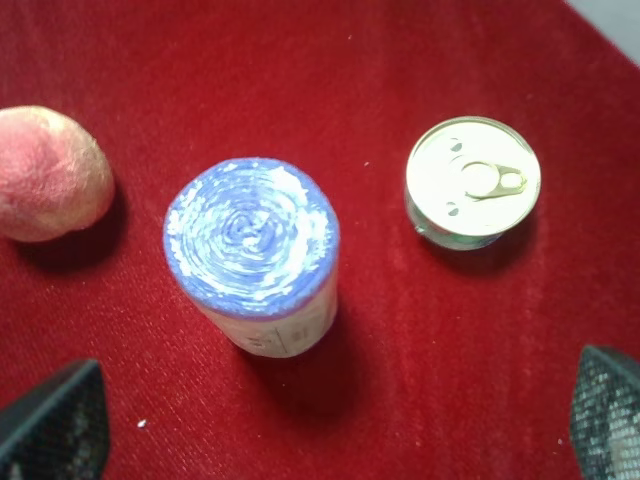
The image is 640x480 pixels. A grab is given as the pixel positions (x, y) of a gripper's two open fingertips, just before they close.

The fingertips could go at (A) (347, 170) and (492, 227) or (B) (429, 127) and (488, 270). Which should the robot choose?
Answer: B

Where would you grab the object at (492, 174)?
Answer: [[390, 159], [537, 232]]

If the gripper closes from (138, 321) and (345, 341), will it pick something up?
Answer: No

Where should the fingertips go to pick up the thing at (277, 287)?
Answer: [[158, 294], [357, 221]]

